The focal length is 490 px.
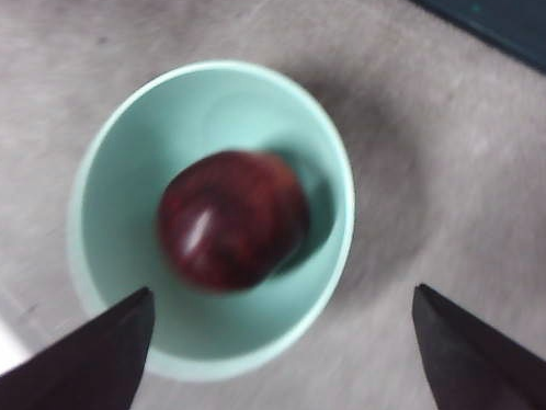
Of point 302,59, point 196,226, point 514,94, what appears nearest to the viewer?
point 196,226

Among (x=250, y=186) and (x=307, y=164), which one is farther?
(x=307, y=164)

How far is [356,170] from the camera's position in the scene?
23.1 centimetres

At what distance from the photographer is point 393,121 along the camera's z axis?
0.744 ft

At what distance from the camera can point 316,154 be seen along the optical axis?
8.29 inches

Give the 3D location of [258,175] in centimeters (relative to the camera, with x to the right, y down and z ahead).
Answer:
(-0.6, -1.2, 19.5)

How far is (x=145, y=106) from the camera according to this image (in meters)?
0.202

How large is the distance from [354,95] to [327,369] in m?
0.128

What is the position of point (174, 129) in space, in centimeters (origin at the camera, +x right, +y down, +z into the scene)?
(-4.3, -3.3, 21.7)

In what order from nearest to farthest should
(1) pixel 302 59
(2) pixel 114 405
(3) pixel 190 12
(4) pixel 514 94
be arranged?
(2) pixel 114 405
(4) pixel 514 94
(1) pixel 302 59
(3) pixel 190 12

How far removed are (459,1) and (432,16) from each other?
0.043 ft

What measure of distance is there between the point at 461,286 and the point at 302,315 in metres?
0.074

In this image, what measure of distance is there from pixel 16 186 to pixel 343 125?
0.645 ft

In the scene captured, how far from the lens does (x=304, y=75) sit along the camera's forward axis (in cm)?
24.3

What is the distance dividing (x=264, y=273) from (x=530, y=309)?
0.357 ft

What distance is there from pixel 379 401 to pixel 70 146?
0.697ft

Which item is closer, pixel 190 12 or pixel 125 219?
pixel 125 219

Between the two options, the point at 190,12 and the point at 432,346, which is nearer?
the point at 432,346

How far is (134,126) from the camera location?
0.673 feet

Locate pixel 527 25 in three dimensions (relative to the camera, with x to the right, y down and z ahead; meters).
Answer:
(0.109, -0.077, 0.208)

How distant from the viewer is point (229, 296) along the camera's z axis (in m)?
0.232

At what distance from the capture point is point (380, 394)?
0.219 m

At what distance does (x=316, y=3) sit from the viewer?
244mm
